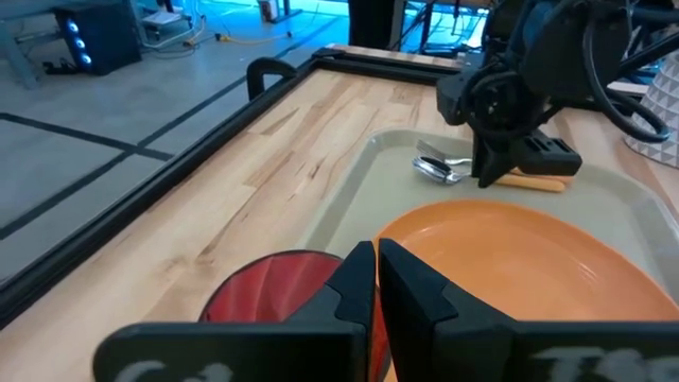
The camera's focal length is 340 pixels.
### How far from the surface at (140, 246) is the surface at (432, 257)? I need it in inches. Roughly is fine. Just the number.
11

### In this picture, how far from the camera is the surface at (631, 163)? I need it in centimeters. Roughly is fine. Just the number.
49

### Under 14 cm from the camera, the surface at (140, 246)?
no

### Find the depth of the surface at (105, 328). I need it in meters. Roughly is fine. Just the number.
0.27

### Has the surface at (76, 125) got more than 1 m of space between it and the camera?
yes

